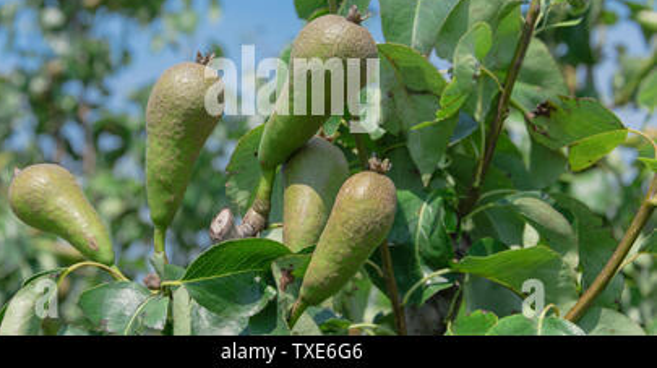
[INFO] the green leaf near <414, 104> / the pear stem near <93, 265> distance: 203 mm
[INFO] the unripe pear near <177, 133> camera distance: 597 mm
[INFO] Euclidean the unripe pear near <177, 133>–the twig near <385, 255>: 136 mm
[INFO] distance from pixel <304, 106> to pixel <433, 34>: 151 mm
